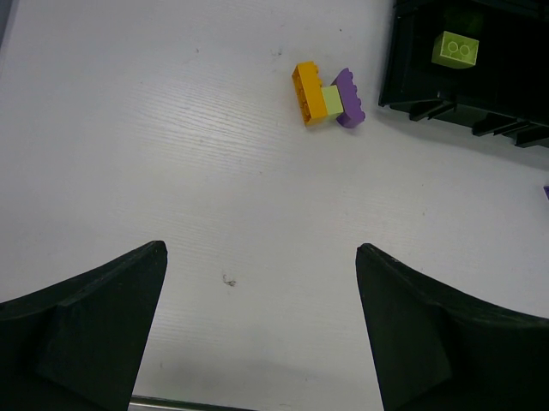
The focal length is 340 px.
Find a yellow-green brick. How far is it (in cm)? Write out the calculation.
Location: (332, 100)
Edge pixels: (330, 85), (335, 118)
Span in the image = √((335 - 330)² + (118 - 85)²) = 33 px
Actual span ≈ 3.6 cm
Depth = focal length × actual span / span in the image = 340 × 3.6 / 33 = 37.1 cm
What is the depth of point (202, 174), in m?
0.380
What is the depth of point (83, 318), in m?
0.085
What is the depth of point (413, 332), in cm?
8.8
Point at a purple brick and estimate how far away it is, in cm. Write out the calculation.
Location: (353, 116)
Edge pixels: (338, 76), (353, 126)
Span in the image = √((353 - 338)² + (126 - 76)²) = 52 px
Actual span ≈ 5.9 cm
Depth = focal length × actual span / span in the image = 340 × 5.9 / 52 = 38.6 cm
